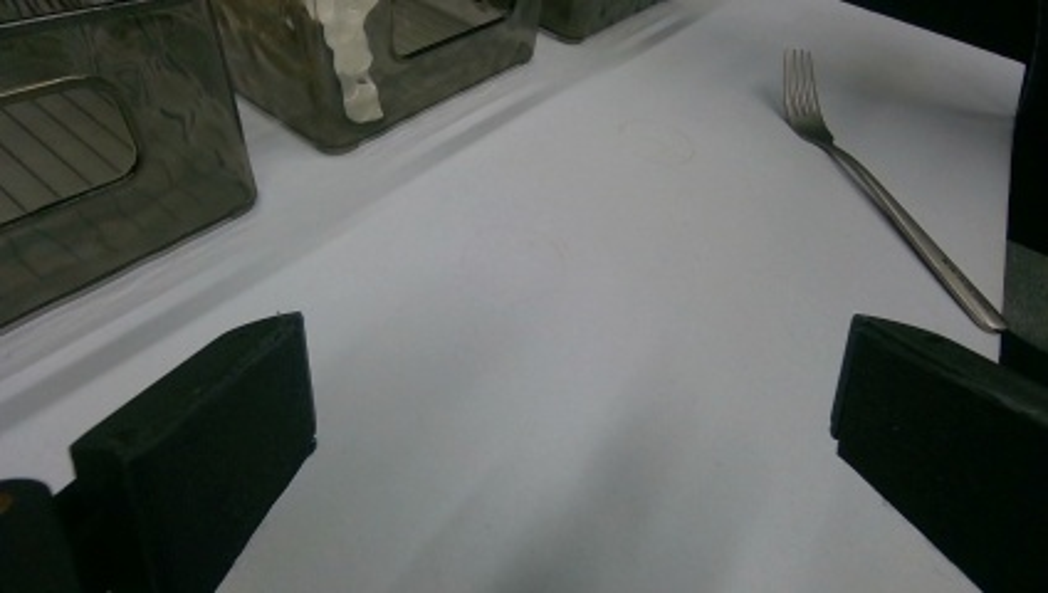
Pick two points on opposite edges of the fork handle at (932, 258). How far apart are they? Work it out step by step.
Physical span ≈ 12.4 cm
Endpoints: (831, 146), (999, 331)
Span in pixels = √((999 - 831)² + (331 - 146)²) = 250 px
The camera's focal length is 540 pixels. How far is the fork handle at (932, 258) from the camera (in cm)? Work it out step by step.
Depth = focal length · physical span / span in pixels = 540 · 12.4 / 250 = 26.8 cm
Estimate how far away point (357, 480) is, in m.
0.15
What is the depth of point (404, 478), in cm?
14.8
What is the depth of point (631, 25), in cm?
36.7
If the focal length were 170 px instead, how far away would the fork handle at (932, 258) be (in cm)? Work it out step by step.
Depth = focal length · physical span / span in pixels = 170 · 12.4 / 250 = 8.4 cm
